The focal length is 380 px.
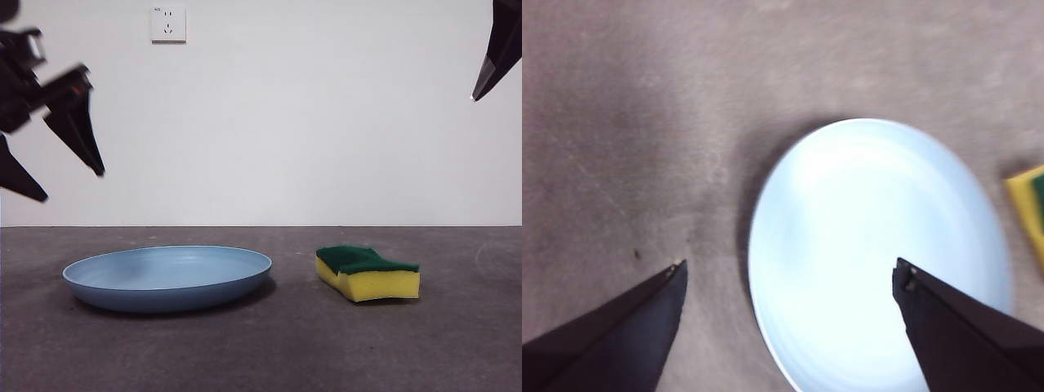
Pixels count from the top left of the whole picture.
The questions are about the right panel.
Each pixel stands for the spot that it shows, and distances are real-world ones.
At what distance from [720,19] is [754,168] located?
11.5 cm

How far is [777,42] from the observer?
0.290 m

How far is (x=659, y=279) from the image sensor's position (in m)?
0.115

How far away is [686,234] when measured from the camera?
22.9 centimetres

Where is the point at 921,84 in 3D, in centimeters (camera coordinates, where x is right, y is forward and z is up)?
(12.0, 33.1, 9.6)

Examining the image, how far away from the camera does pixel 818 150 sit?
265 millimetres

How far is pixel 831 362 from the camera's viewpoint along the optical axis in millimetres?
229

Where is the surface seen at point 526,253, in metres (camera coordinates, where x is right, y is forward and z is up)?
(-0.130, 0.197, -0.029)

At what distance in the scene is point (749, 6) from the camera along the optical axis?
0.949 feet

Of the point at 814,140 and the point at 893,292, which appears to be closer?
the point at 893,292

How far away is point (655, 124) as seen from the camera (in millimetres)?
239

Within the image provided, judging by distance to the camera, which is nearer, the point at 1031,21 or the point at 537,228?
the point at 537,228

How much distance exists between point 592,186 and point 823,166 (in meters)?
0.145

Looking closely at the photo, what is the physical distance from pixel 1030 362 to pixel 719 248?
18.5 centimetres

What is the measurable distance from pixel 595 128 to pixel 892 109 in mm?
219

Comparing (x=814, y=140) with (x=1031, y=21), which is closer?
(x=814, y=140)

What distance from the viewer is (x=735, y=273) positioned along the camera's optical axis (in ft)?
0.765

